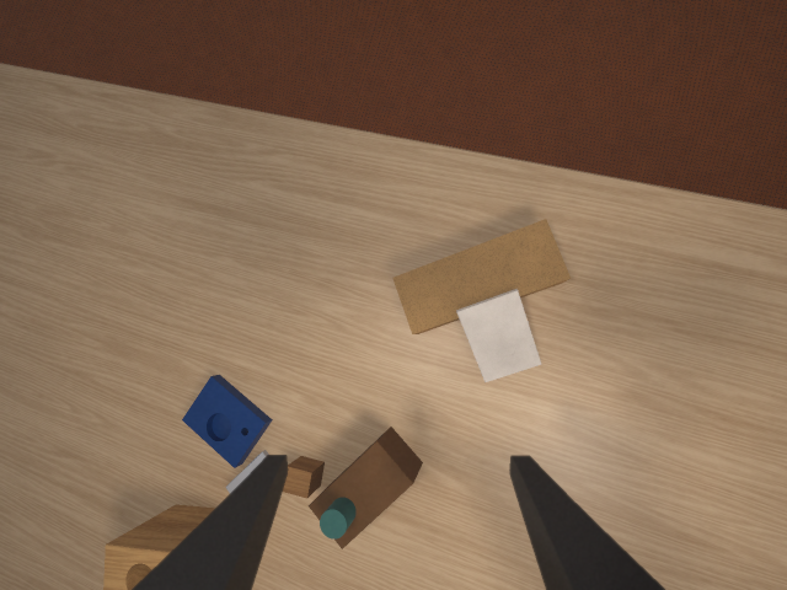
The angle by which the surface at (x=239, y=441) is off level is 1 deg.
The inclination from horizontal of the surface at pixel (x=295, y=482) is 0 deg.
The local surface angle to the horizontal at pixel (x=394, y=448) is 90 deg.
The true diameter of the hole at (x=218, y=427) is 0.026 meters.
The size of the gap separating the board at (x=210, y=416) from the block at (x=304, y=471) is 0.043 meters.
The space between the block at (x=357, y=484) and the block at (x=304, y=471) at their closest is 0.009 meters.
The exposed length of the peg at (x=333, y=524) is 0.023 meters.
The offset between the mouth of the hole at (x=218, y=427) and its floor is 0.009 meters.
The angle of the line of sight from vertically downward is 13 deg.
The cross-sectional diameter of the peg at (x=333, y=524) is 0.021 meters.
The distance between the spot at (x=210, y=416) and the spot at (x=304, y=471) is 0.112 meters.
